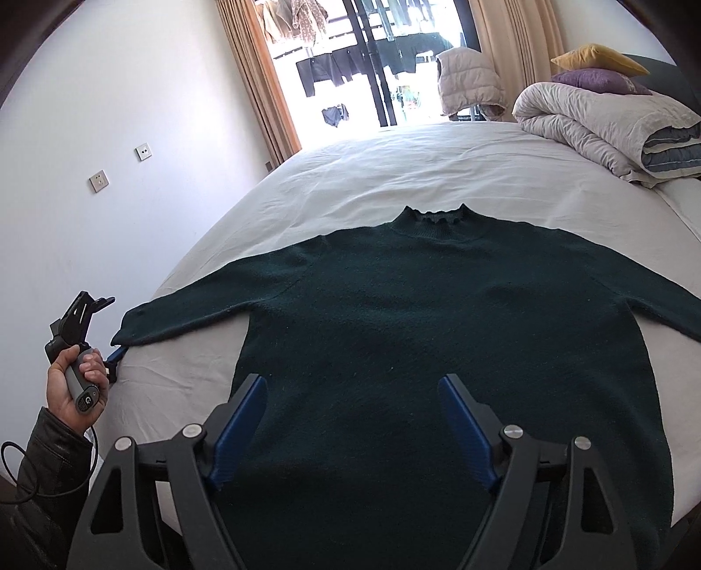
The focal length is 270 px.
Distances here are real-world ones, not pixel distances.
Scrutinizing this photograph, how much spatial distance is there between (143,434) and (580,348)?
54.2 cm

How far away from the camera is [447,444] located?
18.2 centimetres

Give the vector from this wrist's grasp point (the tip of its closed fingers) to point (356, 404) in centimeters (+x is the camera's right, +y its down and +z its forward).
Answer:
(0.3, 5.3, 10.0)

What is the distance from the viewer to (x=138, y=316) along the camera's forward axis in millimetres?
433

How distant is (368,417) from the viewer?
21.6 cm

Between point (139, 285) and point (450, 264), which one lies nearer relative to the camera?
point (450, 264)

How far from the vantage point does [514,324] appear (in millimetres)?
246

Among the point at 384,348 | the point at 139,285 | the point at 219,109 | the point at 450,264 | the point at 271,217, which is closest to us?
the point at 384,348

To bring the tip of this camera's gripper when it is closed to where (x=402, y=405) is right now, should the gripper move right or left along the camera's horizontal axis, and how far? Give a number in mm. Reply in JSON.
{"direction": "right", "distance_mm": 43}

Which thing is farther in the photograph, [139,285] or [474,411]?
[139,285]

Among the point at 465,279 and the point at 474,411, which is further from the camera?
the point at 465,279

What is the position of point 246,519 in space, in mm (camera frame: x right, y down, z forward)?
(-89, 183, 160)

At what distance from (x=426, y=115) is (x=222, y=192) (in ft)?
8.859

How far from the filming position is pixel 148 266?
1.129 metres

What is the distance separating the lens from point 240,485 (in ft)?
0.597

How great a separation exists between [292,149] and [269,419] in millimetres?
2620

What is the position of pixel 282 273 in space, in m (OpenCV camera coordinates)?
(-0.105, -0.046, 0.403)

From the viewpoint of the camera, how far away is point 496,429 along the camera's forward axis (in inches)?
2.93

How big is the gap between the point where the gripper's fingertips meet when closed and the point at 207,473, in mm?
84

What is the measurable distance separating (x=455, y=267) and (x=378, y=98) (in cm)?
257.3

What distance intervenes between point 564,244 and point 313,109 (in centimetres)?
394.3

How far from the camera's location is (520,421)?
176mm

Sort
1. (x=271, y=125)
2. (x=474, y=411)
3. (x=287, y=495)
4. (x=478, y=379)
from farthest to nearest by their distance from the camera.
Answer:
1. (x=271, y=125)
2. (x=478, y=379)
3. (x=287, y=495)
4. (x=474, y=411)

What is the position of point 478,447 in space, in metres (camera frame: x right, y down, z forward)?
(0.042, 0.048, 0.072)

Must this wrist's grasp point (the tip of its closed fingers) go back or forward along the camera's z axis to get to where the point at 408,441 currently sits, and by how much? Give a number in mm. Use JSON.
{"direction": "forward", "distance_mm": 64}

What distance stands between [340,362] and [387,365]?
4.7cm

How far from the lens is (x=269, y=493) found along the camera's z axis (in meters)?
0.177
